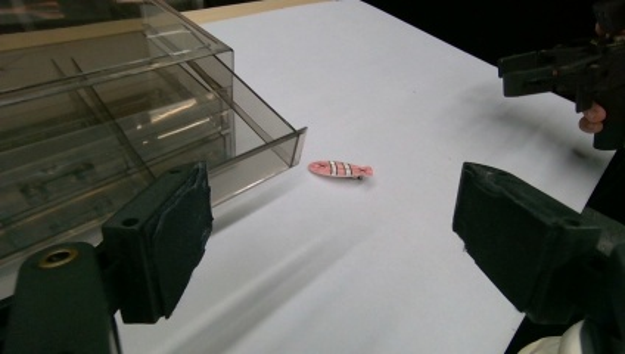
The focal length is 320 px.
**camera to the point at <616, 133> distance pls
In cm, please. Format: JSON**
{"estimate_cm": 32.6}

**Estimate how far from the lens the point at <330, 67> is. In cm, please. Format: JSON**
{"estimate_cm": 42.7}

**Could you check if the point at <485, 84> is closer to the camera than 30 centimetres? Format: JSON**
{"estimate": false}

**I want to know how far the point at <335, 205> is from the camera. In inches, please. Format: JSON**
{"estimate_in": 10.4}

